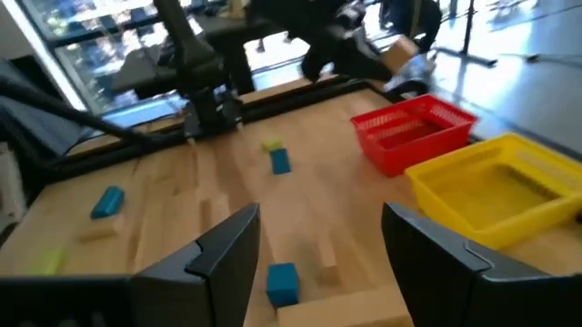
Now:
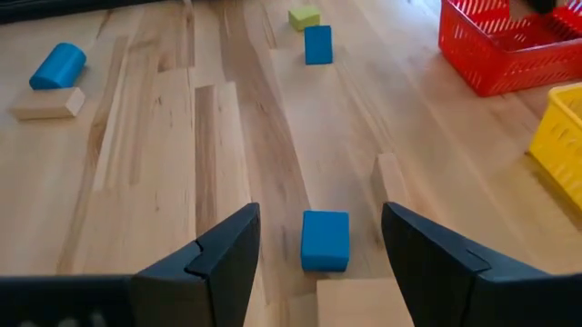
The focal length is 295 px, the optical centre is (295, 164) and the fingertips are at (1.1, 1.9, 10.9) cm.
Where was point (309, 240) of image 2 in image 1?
[271, 281]
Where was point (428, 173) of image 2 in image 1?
[355, 232]
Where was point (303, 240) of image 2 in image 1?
[267, 281]
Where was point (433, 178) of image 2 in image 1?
[358, 235]
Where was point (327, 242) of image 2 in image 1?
[284, 281]
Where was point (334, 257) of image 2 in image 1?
[286, 289]
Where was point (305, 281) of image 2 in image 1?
[272, 313]
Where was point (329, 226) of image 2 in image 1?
[287, 272]
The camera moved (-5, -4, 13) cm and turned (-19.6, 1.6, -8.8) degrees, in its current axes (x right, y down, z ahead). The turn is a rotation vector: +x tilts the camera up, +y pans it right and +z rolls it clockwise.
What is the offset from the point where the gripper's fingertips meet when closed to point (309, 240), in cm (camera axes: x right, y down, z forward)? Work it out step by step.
Same point in image 1: (271, 281)
Lens distortion: small
With the camera's turn undone = (271, 281) rotated by (19.6, -1.6, 8.8) degrees = (256, 170)
Disparity in y = 170 - 240 = -70 px
Pixels from centre = 170 - 164 = 6 px
Depth = (focal length * move down - pixels from centre * move ahead) / disparity = (295 * (-4) - 6 * 13) / (-70) = (-1180 - 78) / (-70) = -1258 / (-70) = 18.0 cm
Right of the camera = (x - centre x) * depth / focal length = (309 - 295) * 18.0 / 295 = 0.9 cm
Down from the camera = (y - centre y) * depth / focal length = (240 - 164) * 18.0 / 295 = 4.6 cm
From the fingertips = (right, down, depth) - fingertips = (0.9, 4.6, 18.0) - (1.1, 1.9, 10.9) = (-0.2, 2.7, 7.1) cm
Would the fingertips close on that exact spot? no
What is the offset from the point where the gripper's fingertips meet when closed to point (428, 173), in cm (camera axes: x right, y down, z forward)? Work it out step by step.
Same point in image 1: (355, 232)
Lens distortion: small
With the camera's turn undone = (355, 232) rotated by (19.6, -1.6, 8.8) degrees = (342, 138)
Disparity in x = 342 - 428 = -86 px
Pixels from centre = 342 - 295 = 47 px
Depth = (focal length * move right - pixels from centre * move ahead) / disparity = (295 * (-5) - 47 * 13) / (-86) = (-1475 - 611) / (-86) = -2086 / (-86) = 24.3 cm
Right of the camera = (x - centre x) * depth / focal length = (428 - 295) * 24.3 / 295 = 11.0 cm
Down from the camera = (y - centre y) * depth / focal length = (173 - 164) * 24.3 / 295 = 0.7 cm
From the fingertips = (right, down, depth) - fingertips = (11.0, 0.7, 24.3) - (1.1, 1.9, 10.9) = (9.9, -1.2, 13.4) cm
Would the fingertips close on that exact spot? no
